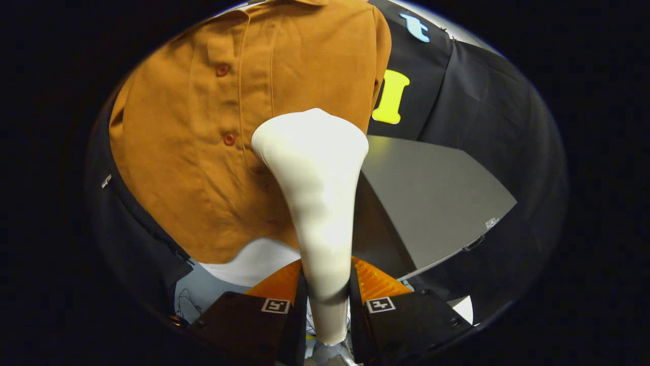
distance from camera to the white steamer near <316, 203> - 10.6 cm.
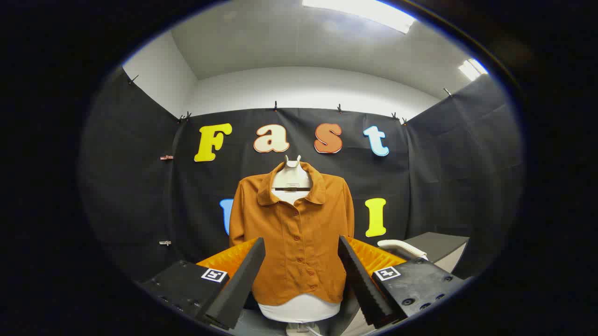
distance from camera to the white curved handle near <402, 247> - 42.8 cm.
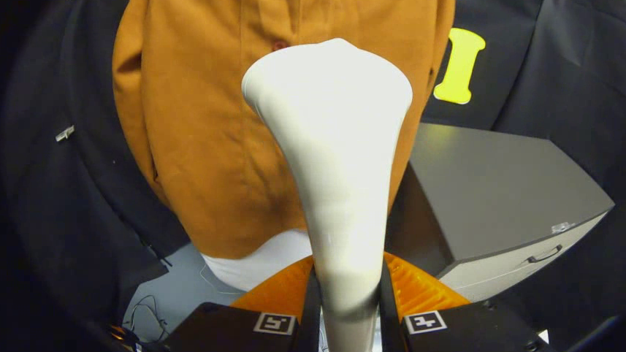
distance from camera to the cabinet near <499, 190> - 27.4 cm.
